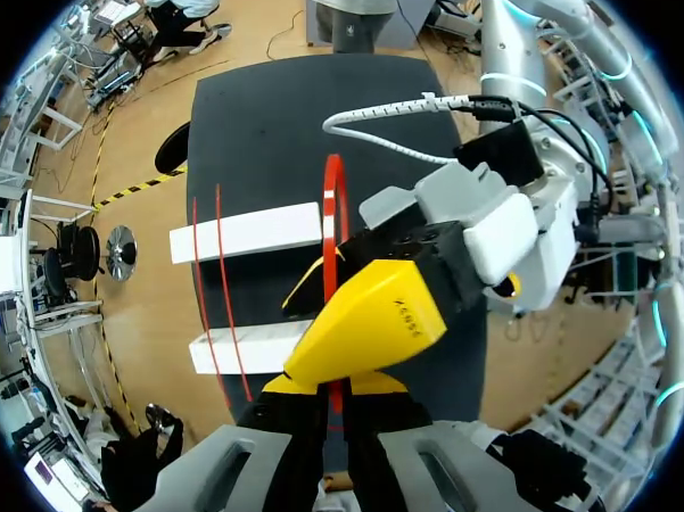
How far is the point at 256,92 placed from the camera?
480 mm

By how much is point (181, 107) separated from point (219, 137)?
1.344 metres

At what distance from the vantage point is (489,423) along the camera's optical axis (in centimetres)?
138.9

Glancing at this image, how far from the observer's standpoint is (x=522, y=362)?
1409 mm

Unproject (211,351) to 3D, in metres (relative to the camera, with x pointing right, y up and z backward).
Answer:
(-0.234, -0.168, -0.362)

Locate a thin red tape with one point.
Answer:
(330,229)

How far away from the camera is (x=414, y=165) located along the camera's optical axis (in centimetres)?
51.6

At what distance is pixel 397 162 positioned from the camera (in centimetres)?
51.2

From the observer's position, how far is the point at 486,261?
7.9 centimetres

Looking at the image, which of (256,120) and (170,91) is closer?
(256,120)

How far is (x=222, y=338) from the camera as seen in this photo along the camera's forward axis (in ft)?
1.299

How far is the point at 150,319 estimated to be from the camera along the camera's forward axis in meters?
1.155

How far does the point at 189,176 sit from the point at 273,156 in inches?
8.35

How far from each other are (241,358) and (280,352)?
0.241 ft

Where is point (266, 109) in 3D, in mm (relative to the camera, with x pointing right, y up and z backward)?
(-178, 354, -484)

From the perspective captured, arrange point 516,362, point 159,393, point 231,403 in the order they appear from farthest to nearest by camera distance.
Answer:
point 516,362
point 159,393
point 231,403

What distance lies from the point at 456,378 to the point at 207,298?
2.111 ft

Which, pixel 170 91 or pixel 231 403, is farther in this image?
pixel 170 91
